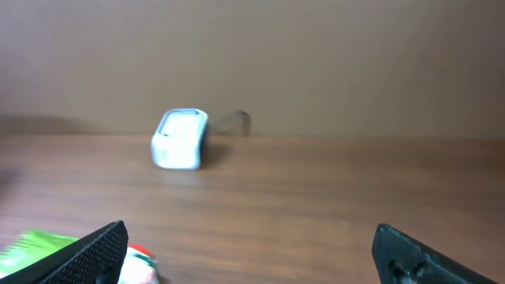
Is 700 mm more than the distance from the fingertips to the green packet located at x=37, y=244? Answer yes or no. Yes.
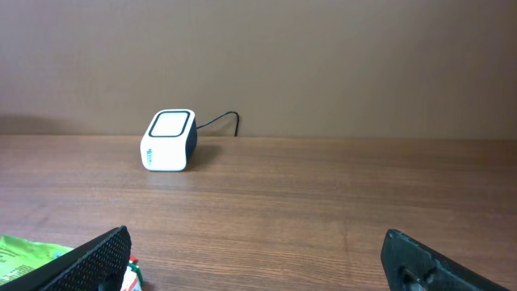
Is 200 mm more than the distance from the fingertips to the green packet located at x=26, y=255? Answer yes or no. No.
